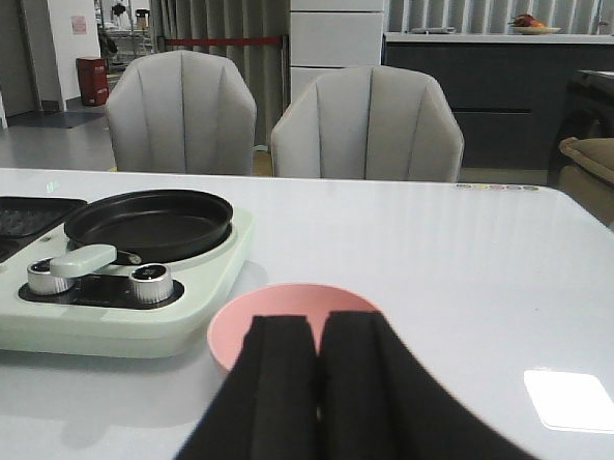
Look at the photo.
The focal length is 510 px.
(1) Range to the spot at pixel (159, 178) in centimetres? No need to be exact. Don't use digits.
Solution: ninety-one centimetres
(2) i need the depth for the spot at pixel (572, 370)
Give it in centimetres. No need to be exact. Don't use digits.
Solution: forty-three centimetres
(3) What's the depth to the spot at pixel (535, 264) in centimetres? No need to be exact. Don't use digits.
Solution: sixty-one centimetres
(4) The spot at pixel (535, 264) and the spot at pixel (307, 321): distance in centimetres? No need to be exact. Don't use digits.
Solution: fifty-seven centimetres
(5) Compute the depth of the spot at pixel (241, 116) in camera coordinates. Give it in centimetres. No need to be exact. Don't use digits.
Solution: one hundred seventy centimetres
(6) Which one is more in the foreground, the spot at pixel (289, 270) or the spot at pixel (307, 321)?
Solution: the spot at pixel (307, 321)
